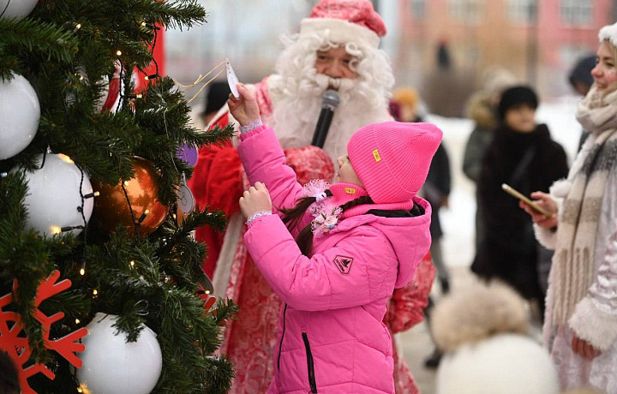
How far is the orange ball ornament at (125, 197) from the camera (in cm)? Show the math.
Endpoints: (140, 157), (140, 236)
Physical size ≈ 17.9 cm
Size in the image = 236 − 157 = 79 px
Focal length ≈ 1360 px
Distance = focal length × physical size ÷ size in the image = 1360 × 17.9 ÷ 79 = 308.2 cm
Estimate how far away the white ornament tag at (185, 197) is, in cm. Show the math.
Endpoints: (184, 174), (184, 215)
Physical size ≈ 10.0 cm
Size in the image = 215 − 174 = 41 px
Distance = focal length × physical size ÷ size in the image = 1360 × 10.0 ÷ 41 = 331.7 cm
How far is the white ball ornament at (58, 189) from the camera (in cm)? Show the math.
Endpoints: (51, 153), (51, 236)
Physical size ≈ 17.4 cm
Size in the image = 236 − 153 = 83 px
Distance = focal length × physical size ÷ size in the image = 1360 × 17.4 ÷ 83 = 285.1 cm
